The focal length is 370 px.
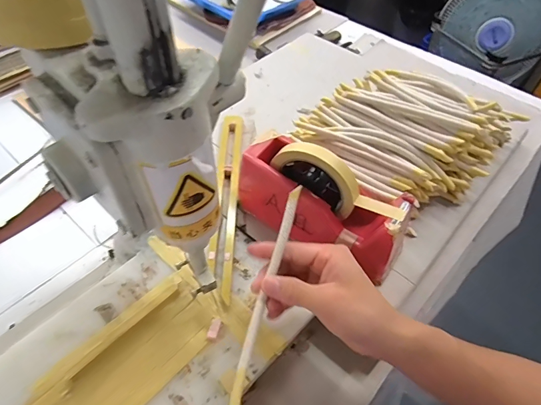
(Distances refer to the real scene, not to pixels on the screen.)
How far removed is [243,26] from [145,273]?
29.8 cm

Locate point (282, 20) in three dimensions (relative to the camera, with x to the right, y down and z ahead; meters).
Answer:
(0.027, -0.416, 0.851)

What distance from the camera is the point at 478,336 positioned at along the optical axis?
1.242 meters

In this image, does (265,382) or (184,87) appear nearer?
(184,87)

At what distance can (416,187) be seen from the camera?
457 millimetres

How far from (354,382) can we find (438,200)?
0.843 feet

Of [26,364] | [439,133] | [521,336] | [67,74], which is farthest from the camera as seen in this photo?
[521,336]

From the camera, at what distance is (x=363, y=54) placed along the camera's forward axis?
0.738m

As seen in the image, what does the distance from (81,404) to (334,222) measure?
30.6 centimetres

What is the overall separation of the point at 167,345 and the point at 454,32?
60.21 inches

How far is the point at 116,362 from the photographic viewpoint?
0.374m

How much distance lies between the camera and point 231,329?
395 mm

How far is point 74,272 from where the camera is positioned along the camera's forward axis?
503 mm

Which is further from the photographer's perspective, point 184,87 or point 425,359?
point 425,359

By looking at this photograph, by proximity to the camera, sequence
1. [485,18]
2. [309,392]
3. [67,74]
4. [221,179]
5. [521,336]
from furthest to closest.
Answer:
[485,18] > [521,336] > [221,179] > [309,392] > [67,74]

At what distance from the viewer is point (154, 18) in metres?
0.175

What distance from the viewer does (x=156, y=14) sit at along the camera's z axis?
0.571ft

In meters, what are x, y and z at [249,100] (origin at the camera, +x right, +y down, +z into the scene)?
(-0.036, -0.170, 0.623)

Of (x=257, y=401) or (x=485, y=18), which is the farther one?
(x=485, y=18)

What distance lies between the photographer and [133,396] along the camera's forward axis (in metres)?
0.363

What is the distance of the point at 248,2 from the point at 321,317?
24.6 cm

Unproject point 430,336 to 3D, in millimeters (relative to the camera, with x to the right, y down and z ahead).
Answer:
(143, 120, 337)

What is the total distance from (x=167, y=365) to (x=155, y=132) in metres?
0.273
